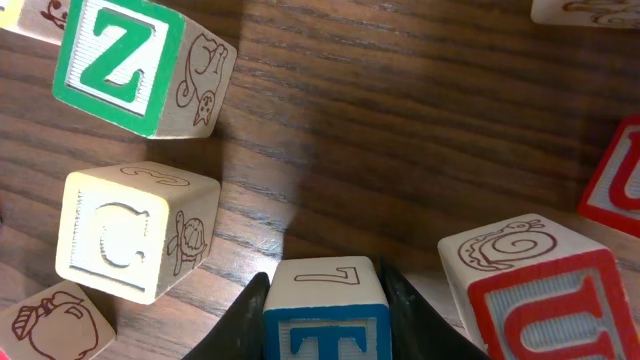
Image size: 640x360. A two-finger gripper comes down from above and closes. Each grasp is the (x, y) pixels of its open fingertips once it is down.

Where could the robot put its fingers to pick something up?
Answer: [[59, 191], [276, 260]]

